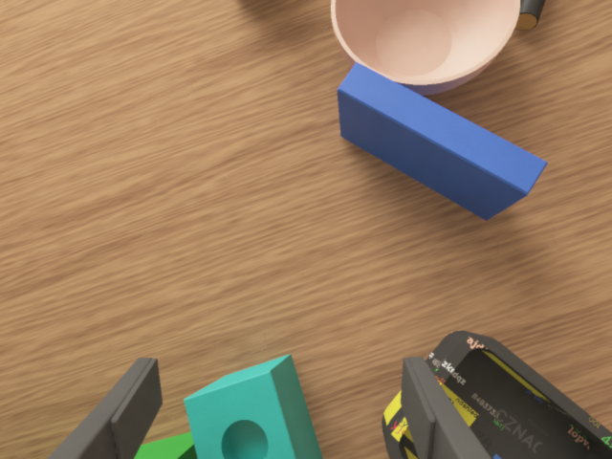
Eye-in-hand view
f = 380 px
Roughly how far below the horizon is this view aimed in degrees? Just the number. 77
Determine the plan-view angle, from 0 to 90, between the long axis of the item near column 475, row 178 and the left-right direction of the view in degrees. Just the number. 34
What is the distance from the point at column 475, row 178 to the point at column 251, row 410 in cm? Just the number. 14.2
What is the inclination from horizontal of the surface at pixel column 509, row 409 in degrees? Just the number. 0
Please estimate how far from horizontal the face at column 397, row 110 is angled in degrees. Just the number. 0
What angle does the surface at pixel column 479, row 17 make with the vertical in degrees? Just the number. 48
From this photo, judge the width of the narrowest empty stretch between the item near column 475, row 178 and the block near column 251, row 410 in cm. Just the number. 12.1
